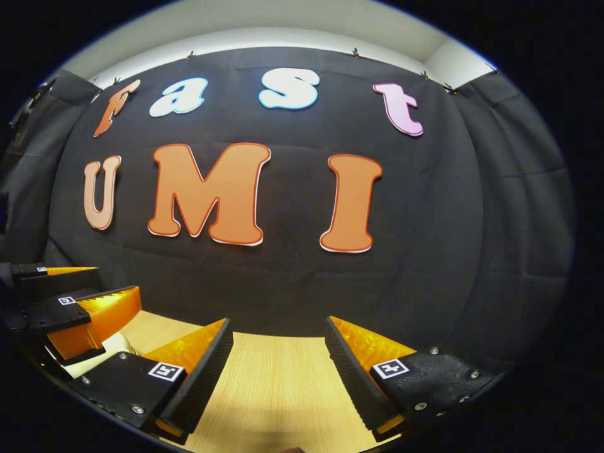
<question>Measure how far point (412, 182) and point (324, 379) are from each other.
1) 70.3 cm 2) 21.6 cm 3) 47.4 cm 4) 32.0 cm</question>
<answer>1</answer>
<question>How far from the camera would you say point (374, 268) is?
1) 118.9 cm 2) 56.7 cm</question>
<answer>2</answer>
<question>How much distance lies between point (340, 141) and point (124, 249), point to point?
1) 37.3 cm 2) 165.6 cm 3) 17.7 cm 4) 78.6 cm</question>
<answer>4</answer>
<question>Please report the distance between the lens and point (192, 188).
1) 47.4 cm 2) 30.9 cm 3) 20.2 cm</question>
<answer>1</answer>
<question>Where along the depth axis is point (412, 182), counting from the camera?
1) 27.6 cm 2) 56.7 cm 3) 13.5 cm</question>
<answer>2</answer>
<question>What's the 3D distance point (374, 268) to point (192, 188)?
1) 58.0 cm 2) 159.2 cm 3) 96.1 cm 4) 35.0 cm</question>
<answer>1</answer>
